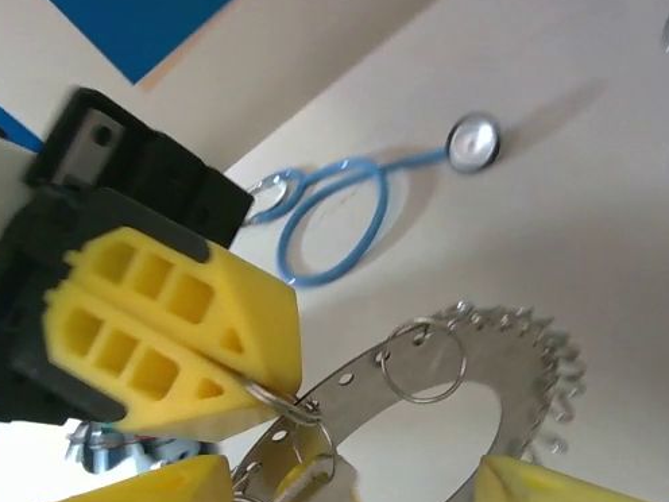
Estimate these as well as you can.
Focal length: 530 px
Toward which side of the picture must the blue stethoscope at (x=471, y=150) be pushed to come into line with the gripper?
left
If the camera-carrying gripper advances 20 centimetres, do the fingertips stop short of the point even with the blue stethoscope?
yes
